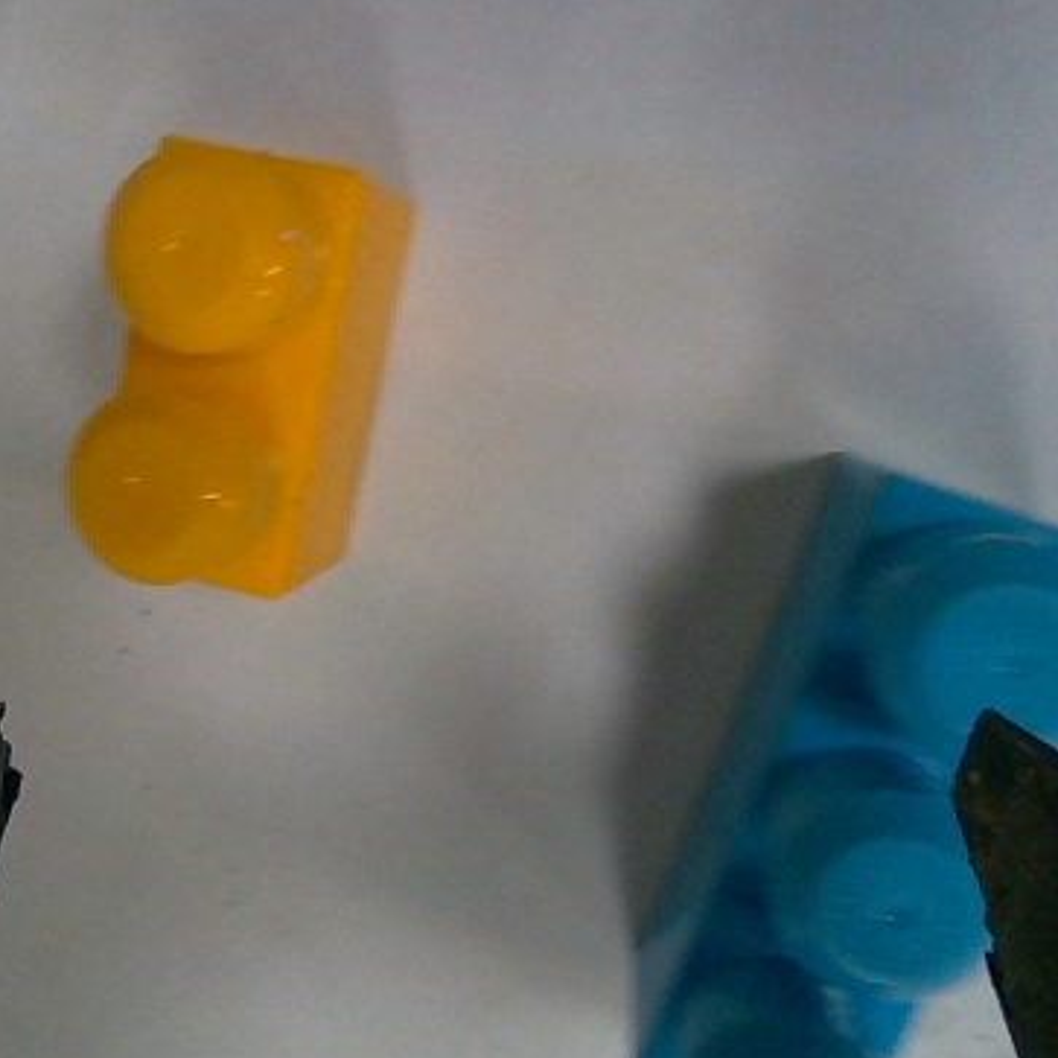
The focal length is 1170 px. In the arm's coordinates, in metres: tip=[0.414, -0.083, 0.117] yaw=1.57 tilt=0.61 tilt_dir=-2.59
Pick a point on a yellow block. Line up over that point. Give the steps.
Yellow block: at (255, 263)
Where the gripper would land: (624, 628)
Offset right in the picture ≈ -0.046 m
Offset up in the picture ≈ 0.054 m
Picture right, in the arm's axes = (cos(yaw), sin(yaw)) = (cos(1.57), sin(1.57)) = (0.001, 1.000)
Picture up, in the arm's axes = (-sin(yaw), cos(yaw)) = (-1.000, 0.001)
Move = offset right × picture right + offset up × picture up = -0.046 × (0.001, 1.000) + 0.054 × (-1.000, 0.001) = (-0.054, -0.046) m
New position = tip + move = (0.414, -0.083) + (-0.054, -0.046) = (0.360, -0.129) m
Length of the move = √((-0.054)² + (-0.046)²) = 0.071 m
Lined up before the move (within 0.02 m)? 0.071 ≥ 0.02, so no
